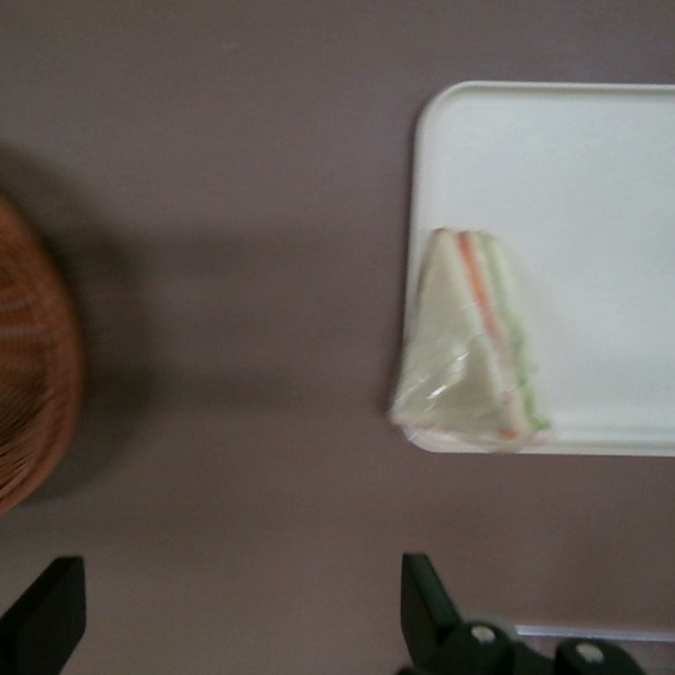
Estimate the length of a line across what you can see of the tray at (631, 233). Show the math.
Actual size ≈ 27.3 cm
Edge pixels: (586, 454), (592, 84)
Size in the image = √((592 - 586)² + (454 - 84)²) = 370 px
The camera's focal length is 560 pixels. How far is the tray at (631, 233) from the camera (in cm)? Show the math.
Distance from the camera = focal length · actual size / size in the image = 560 · 27.3 / 370 = 41.3 cm
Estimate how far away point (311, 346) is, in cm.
42.3
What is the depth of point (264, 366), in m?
0.428
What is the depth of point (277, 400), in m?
0.436
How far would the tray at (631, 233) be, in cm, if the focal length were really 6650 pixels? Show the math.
Distance from the camera = focal length · actual size / size in the image = 6650 · 27.3 / 370 = 490.7 cm
